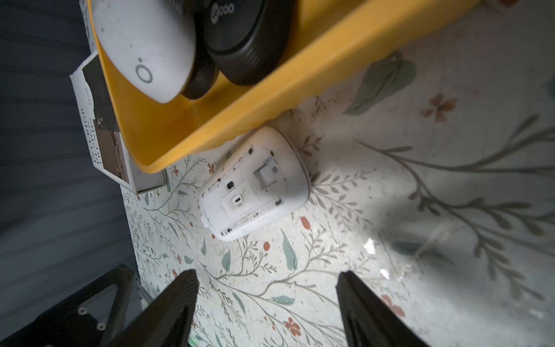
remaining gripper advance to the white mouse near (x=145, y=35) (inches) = 2.7
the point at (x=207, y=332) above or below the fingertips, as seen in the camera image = below
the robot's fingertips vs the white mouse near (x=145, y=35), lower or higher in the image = lower
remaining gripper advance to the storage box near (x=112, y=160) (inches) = 8.5
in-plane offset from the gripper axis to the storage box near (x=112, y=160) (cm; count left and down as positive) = +24.8, +3.7
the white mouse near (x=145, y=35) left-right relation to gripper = left
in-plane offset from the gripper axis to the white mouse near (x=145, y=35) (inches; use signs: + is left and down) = +2.9, -4.0
